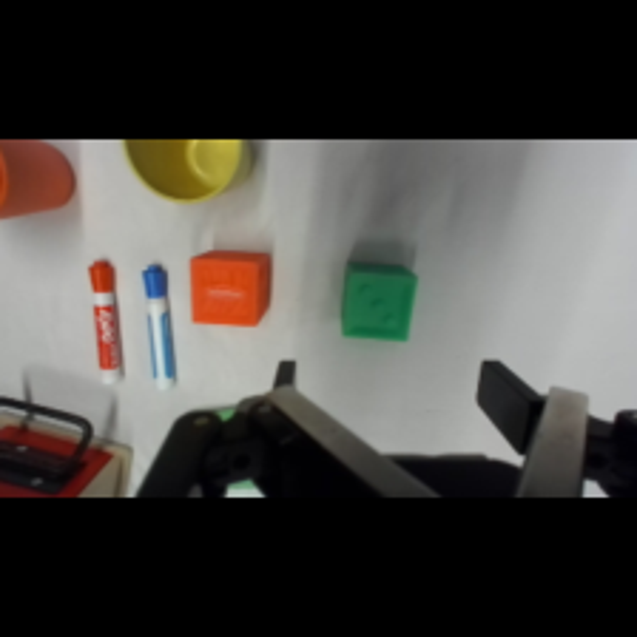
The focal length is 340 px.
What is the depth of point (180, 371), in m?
0.356
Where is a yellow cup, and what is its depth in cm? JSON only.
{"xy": [183, 172], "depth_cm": 28.3}
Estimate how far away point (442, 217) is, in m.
0.304
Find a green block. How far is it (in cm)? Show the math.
Pixel: (379, 300)
Edge pixels: (346, 299), (411, 304)
Apparent size = √((411 - 346)² + (304 - 299)²) = 65 px
Real size ≈ 5.3 cm
Depth = focal length × real size / apparent size = 340 × 5.3 / 65 = 27.7 cm
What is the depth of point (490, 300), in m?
0.323
